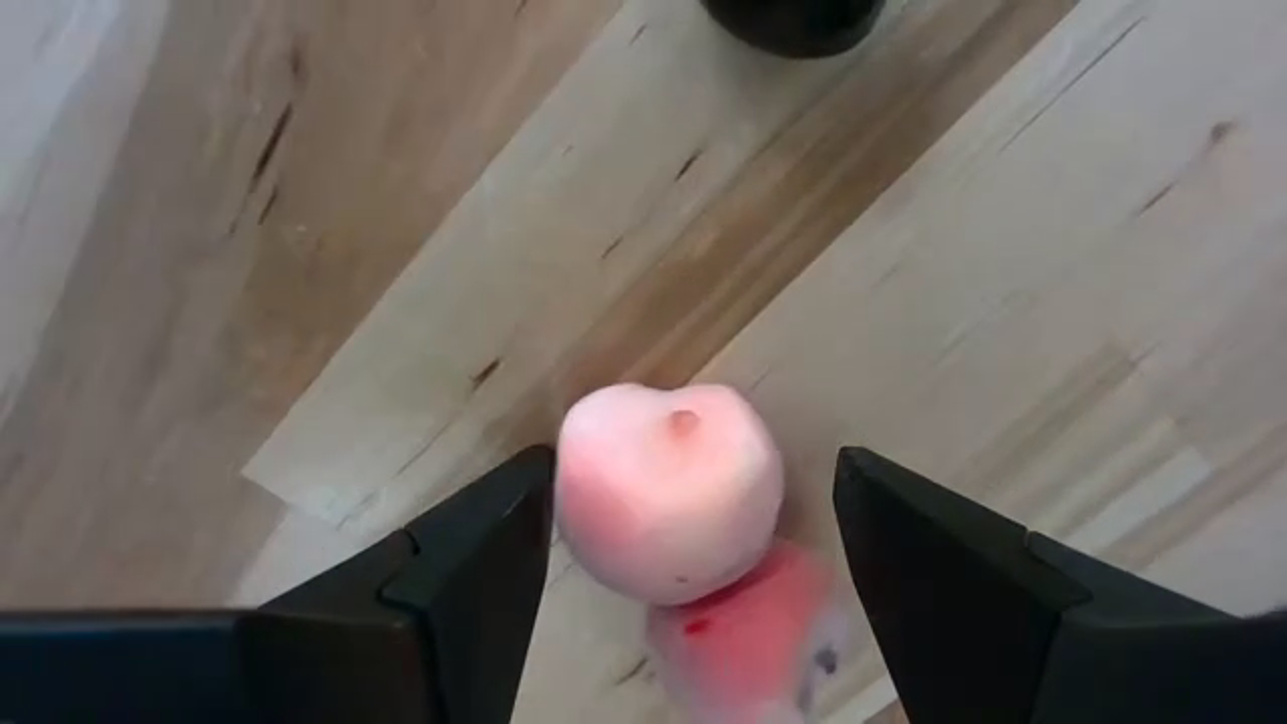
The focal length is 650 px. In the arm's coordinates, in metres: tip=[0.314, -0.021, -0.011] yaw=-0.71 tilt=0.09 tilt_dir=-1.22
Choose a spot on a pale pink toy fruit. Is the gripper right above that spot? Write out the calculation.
Pale pink toy fruit: pixel (668, 493)
Spot straight below the gripper: (707, 480)
Error right in the image: about -0.010 m
Error up in the image: about 0.013 m
Image right, in the arm's axes = (cos(yaw), sin(yaw)) = (cos(-0.71), sin(-0.71)) = (0.758, -0.652)
Image up, in the arm's axes = (-sin(yaw), cos(yaw)) = (0.652, 0.758)
Move = error right * image right + error up * image up = -0.010 * (0.758, -0.652) + 0.013 * (0.652, 0.758) = (0.001, 0.016) m
Goal = tip + move = (0.314, -0.021) + (0.001, 0.016) = (0.315, -0.005) m
Distance to move = sqrt(0.001^2 + 0.016^2) = 0.016 m
Lined up (within 0.02 m)? 0.016 < 0.02, so yes
